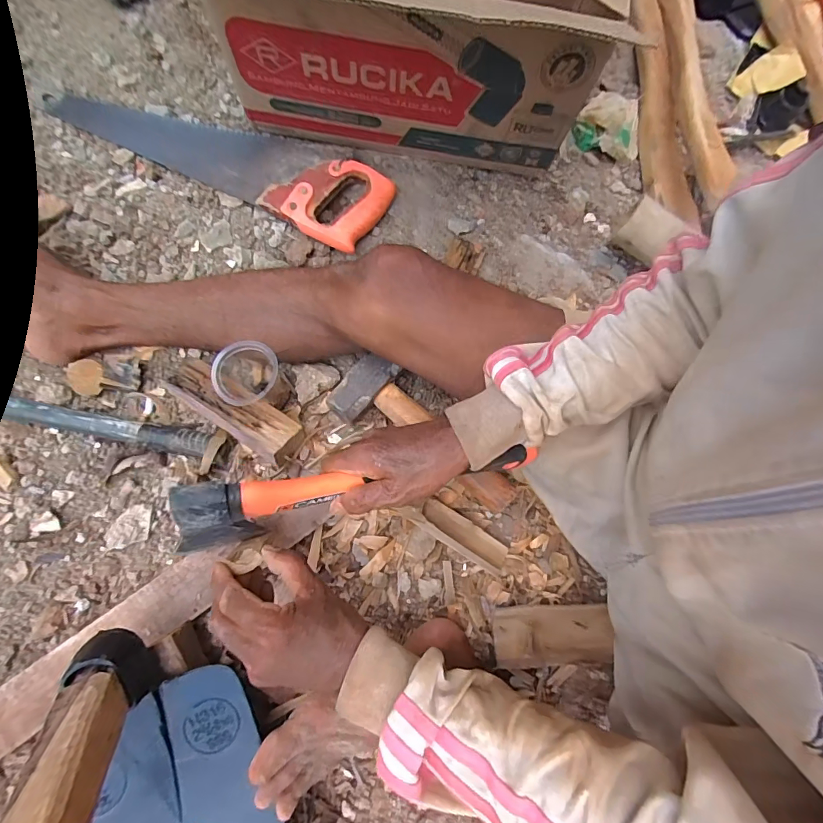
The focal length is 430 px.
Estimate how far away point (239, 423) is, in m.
0.47
